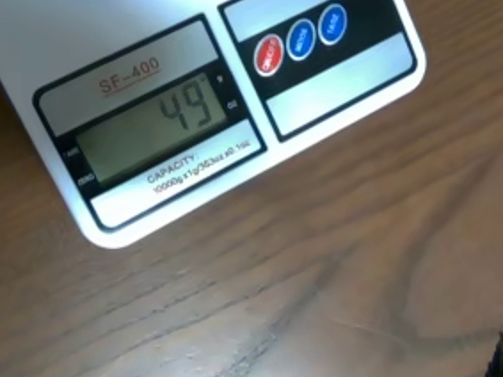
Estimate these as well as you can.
Determine whether the display is wider than 2 inches. (yes/no)
Answer: No.
So how far away from us is the display in this picture (inches)? No need to be exact.
Answer: 8 inches.
What's the range from the camera to the scale (inches)? No need to be exact.
Answer: 8 inches.
